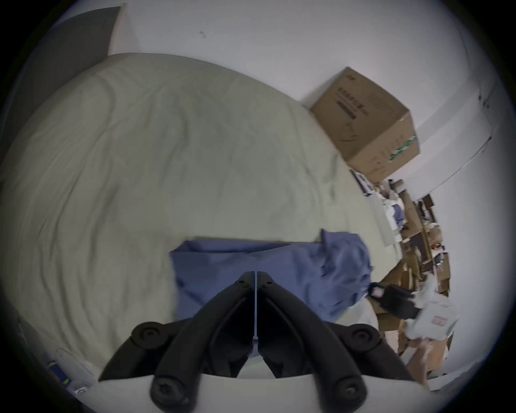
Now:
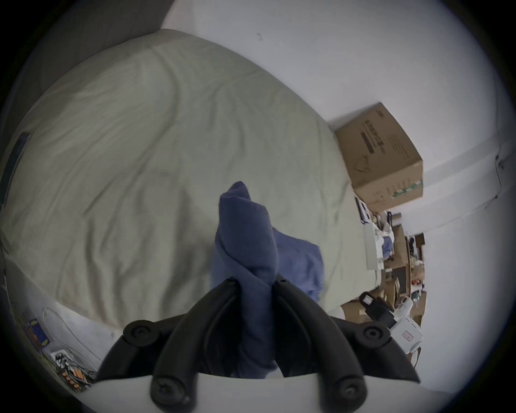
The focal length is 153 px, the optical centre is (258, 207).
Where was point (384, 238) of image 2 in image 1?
[394, 206]
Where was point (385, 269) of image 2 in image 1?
[403, 240]
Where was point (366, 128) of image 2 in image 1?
[340, 95]
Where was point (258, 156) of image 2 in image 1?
[208, 140]
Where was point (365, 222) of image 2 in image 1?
[368, 194]
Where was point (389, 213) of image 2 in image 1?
[390, 181]
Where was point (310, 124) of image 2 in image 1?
[278, 104]
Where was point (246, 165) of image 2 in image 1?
[191, 152]
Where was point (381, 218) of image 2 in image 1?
[384, 187]
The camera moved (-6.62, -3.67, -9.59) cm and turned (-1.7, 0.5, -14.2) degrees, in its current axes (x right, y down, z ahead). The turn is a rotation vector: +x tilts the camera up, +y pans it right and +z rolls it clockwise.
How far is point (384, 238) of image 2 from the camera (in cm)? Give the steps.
In image 1: (394, 206)
Lens distortion: too large to triangulate
Estimated depth ≈ 93.5 cm
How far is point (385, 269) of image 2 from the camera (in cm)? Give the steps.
In image 1: (403, 240)
Lens distortion: too large to triangulate
Estimated depth ≈ 103.7 cm
